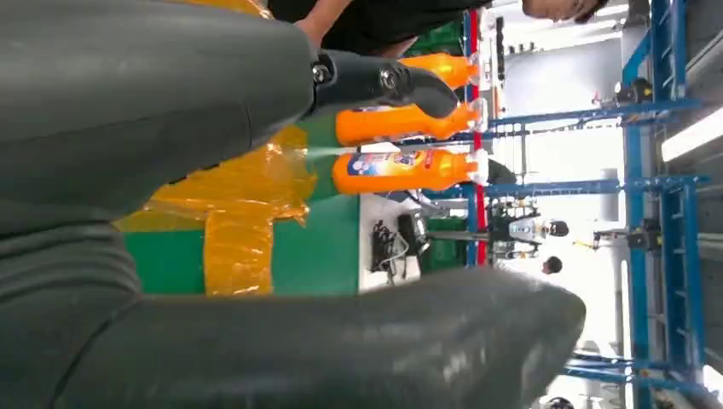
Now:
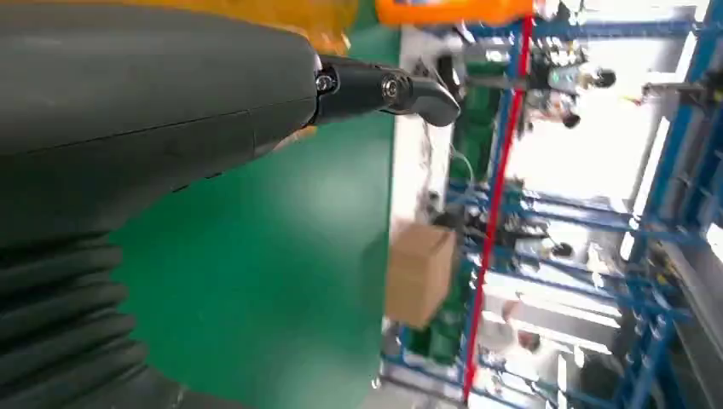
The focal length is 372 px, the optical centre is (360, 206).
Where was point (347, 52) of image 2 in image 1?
[307, 220]
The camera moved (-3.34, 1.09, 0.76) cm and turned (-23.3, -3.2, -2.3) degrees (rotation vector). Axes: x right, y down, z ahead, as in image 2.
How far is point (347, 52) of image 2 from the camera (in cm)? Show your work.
In image 1: (307, 220)
Lens distortion: small
Corrected for the turn = (307, 220) rotated by (23.3, 3.2, 2.3) degrees = (328, 61)
Shift in x = 328 - 347 = -19 px
Pixels from centre = 328 - 360 = -32 px
Depth = (focal length * move right - pixels from centre * move ahead) / shift = (372 * (-3.34) - (-32) * 0.76) / (-19) = (-1242.48 - (-24.32)) / (-19) = -1218.16 / (-19) = 64.1 cm
